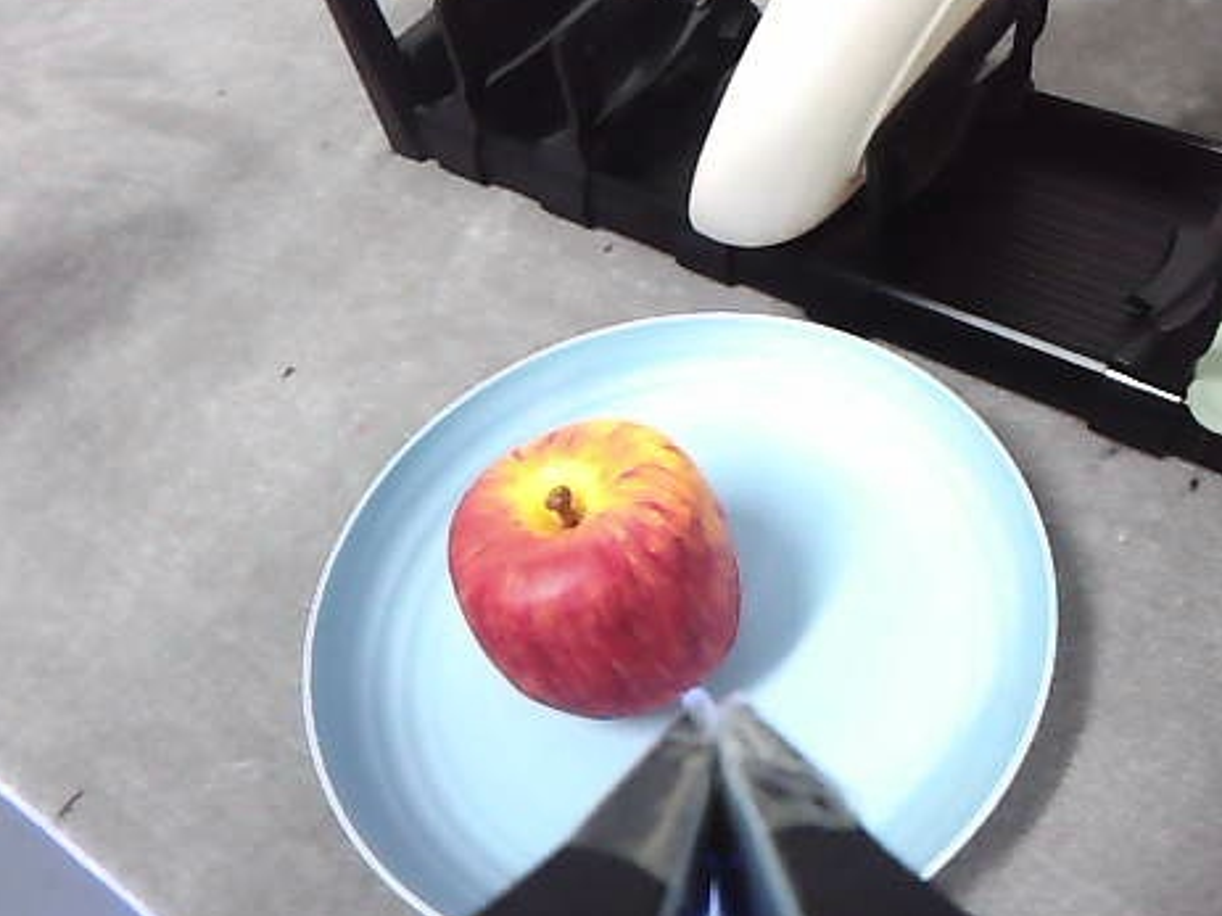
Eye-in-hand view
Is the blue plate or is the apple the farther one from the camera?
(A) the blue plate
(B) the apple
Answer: A
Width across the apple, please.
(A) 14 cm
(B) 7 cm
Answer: B
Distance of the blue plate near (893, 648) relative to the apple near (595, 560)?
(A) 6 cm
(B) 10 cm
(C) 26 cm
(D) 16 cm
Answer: B
